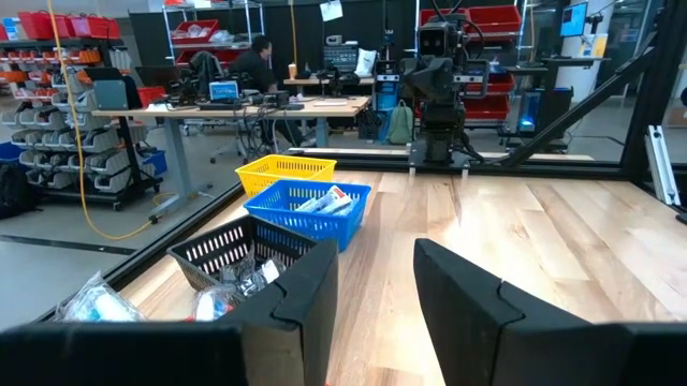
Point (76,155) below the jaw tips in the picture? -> No.
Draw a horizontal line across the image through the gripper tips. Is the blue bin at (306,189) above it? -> Yes.
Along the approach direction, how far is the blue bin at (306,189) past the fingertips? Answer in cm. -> The forward offset of the blue bin at (306,189) from the gripper's fingertips along the tool axis is 42.6 centimetres.
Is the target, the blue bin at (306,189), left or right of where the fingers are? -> The blue bin at (306,189) lies to the gripper's left.
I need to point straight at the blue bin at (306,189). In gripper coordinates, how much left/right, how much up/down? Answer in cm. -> The in-plane displacement from the gripper axis to the blue bin at (306,189) amounts to 7.5 centimetres left and 12.2 centimetres down.
